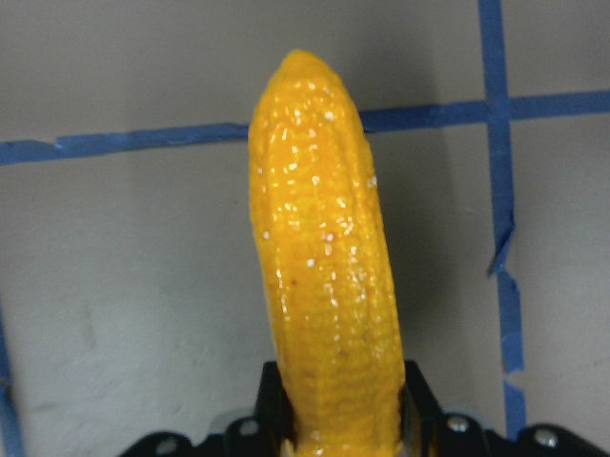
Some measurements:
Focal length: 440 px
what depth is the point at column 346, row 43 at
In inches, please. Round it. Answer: Approximately 7 in.
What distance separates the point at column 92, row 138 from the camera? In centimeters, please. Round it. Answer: Approximately 19 cm.
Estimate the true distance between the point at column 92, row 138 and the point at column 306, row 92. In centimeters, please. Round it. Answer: Approximately 11 cm.
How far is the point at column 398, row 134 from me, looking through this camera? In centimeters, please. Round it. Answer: Approximately 19 cm.
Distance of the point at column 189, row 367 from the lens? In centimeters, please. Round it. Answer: Approximately 20 cm.
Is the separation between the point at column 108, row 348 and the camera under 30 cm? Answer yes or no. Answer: Yes.
